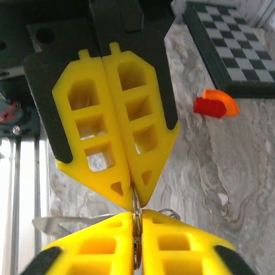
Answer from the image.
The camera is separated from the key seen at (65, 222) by 32.9 centimeters.
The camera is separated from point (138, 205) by 9.0 centimeters.
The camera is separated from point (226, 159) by 44.5 centimeters.
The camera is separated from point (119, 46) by 8.0 centimeters.
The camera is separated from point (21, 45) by 8.7 centimeters.
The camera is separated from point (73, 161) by 8.0 centimeters.
